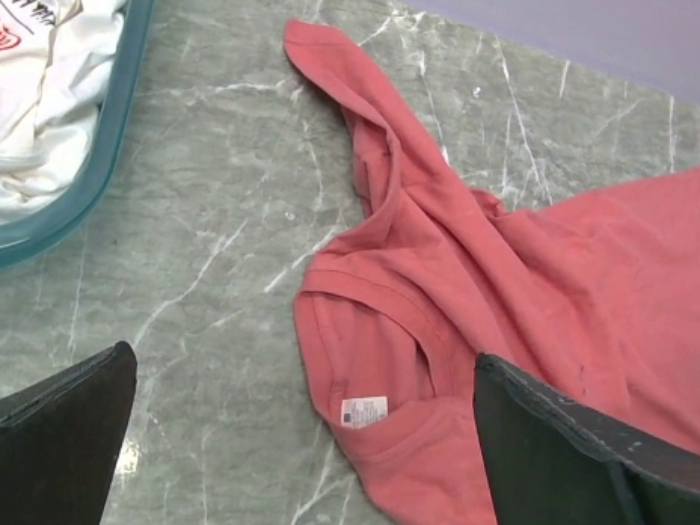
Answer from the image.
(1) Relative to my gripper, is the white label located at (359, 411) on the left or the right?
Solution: right
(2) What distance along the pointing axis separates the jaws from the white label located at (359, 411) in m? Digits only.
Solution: 0.110
